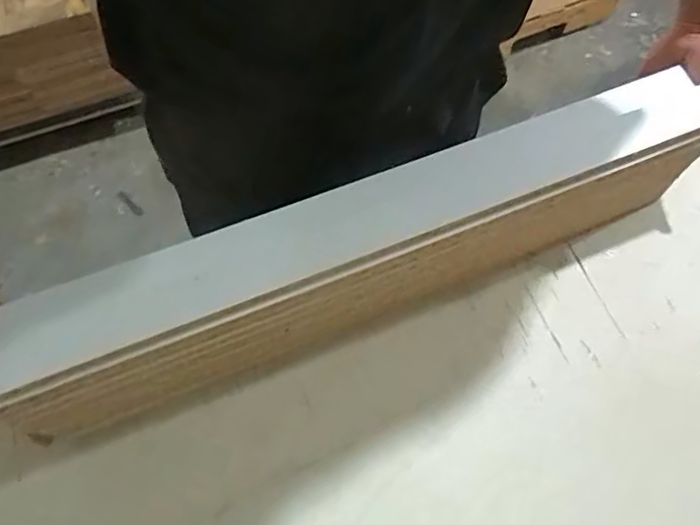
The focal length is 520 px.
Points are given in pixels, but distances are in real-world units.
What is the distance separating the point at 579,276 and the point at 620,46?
60.18 inches

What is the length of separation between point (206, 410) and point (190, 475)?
0.068 m

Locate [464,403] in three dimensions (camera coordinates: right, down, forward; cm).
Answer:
(12.6, 15.7, 57.7)

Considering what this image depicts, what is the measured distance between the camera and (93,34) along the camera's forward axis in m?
1.350

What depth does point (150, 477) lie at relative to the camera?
1.821ft

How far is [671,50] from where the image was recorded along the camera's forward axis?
575 millimetres

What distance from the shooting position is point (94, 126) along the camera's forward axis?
1590mm

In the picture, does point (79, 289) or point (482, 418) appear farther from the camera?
point (482, 418)

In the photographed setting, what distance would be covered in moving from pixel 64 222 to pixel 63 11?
0.593 meters

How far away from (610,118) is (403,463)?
16.90 inches

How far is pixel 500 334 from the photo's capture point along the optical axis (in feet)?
1.999

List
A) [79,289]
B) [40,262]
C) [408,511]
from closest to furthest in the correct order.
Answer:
[79,289] < [408,511] < [40,262]

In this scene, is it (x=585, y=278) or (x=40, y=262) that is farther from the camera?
(x=40, y=262)

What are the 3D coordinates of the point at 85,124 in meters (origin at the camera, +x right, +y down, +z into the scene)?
(-0.816, -0.425, 1.582)

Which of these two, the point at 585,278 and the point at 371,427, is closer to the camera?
the point at 371,427

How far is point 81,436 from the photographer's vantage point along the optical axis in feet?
1.797

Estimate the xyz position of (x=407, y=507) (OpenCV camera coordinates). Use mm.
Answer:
(59, 254, 542)

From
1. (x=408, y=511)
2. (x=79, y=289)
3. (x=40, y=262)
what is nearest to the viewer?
(x=79, y=289)

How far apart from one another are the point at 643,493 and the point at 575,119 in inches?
15.41

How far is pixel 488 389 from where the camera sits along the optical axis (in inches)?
22.94

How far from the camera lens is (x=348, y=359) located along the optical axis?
1.961ft

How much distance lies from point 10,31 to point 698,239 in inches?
61.46

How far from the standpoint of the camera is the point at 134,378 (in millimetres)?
494
